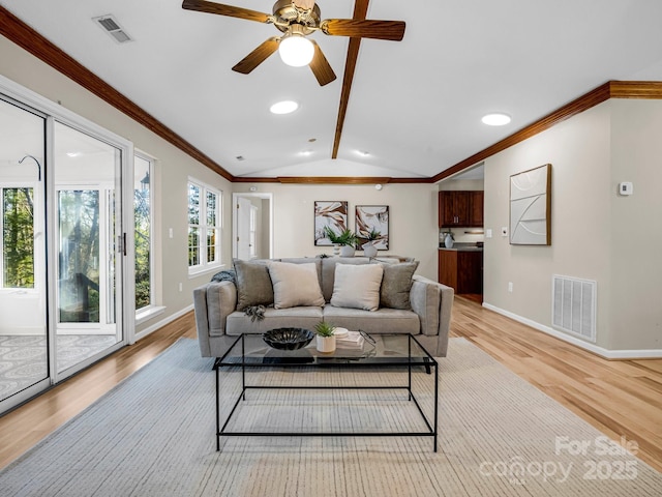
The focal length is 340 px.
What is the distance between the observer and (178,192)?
4.49 m

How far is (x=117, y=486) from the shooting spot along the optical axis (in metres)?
1.40

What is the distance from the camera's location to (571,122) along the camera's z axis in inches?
132

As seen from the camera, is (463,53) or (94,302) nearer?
(463,53)

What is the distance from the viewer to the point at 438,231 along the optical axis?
727 cm

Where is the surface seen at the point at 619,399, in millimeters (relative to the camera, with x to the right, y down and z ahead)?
(1868, 976, 2189)

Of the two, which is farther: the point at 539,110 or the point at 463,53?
the point at 539,110

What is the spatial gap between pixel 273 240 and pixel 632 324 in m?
5.84

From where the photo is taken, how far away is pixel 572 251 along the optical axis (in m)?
3.36

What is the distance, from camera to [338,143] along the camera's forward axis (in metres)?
5.93

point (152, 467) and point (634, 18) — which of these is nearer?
point (152, 467)

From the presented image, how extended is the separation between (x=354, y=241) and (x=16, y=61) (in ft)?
11.2

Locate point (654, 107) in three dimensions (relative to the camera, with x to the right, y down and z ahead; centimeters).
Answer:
(283, -124, 296)

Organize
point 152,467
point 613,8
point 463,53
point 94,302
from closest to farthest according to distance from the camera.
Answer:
point 152,467 → point 613,8 → point 463,53 → point 94,302

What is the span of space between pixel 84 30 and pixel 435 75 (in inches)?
109

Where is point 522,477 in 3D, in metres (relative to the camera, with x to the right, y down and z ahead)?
(0.83, 0.99, 1.46)

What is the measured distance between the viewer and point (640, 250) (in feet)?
9.71

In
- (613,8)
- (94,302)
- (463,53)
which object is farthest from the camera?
(94,302)

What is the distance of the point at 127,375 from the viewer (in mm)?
2562

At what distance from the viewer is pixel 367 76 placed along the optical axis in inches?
135

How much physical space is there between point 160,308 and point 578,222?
4560 mm

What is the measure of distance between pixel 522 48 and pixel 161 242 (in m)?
4.03

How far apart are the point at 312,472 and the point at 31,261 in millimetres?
2398
